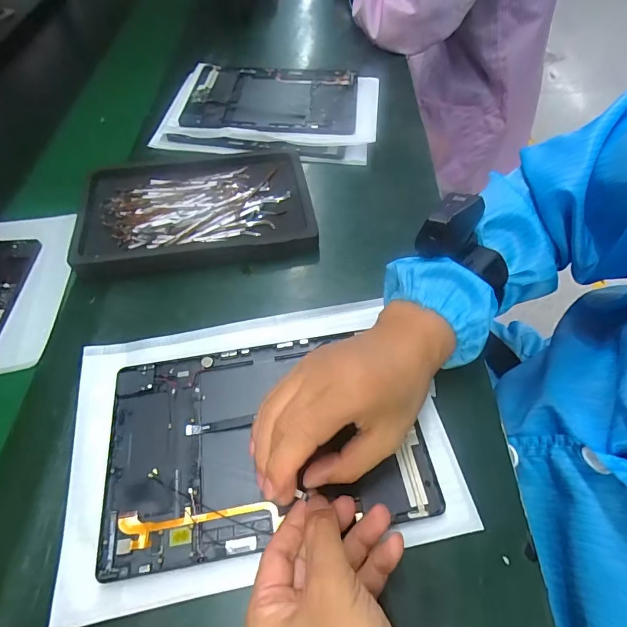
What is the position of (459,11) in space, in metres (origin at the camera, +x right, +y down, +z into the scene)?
(0.240, -0.496, 0.662)

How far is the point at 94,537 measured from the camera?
0.895ft

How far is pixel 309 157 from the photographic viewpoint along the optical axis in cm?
50.9

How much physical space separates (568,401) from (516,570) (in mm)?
131

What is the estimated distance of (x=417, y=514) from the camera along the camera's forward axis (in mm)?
279

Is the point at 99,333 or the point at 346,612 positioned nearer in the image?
the point at 346,612

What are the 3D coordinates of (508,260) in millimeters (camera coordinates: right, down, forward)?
(161, -44, 333)

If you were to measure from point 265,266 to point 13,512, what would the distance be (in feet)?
0.916

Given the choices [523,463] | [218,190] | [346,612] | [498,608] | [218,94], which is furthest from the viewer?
[218,94]

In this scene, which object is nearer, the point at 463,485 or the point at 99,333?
the point at 463,485

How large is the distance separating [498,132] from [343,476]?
2.948 ft

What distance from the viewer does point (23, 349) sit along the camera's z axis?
0.365 meters

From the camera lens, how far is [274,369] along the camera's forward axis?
34.6cm

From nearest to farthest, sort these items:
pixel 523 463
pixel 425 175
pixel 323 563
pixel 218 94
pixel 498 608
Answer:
pixel 323 563
pixel 498 608
pixel 523 463
pixel 425 175
pixel 218 94

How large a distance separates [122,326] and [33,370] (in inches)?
3.19

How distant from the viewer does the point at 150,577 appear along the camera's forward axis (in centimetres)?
26.0

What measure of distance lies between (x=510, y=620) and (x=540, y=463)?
0.116 meters

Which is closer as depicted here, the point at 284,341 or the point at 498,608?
the point at 498,608

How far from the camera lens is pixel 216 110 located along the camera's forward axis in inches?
21.68

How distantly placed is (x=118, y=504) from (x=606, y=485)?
0.331 m

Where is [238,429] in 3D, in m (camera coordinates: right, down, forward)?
(-0.058, 0.090, 0.313)

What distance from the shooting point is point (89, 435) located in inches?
12.24

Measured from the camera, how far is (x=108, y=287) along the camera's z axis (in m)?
0.387
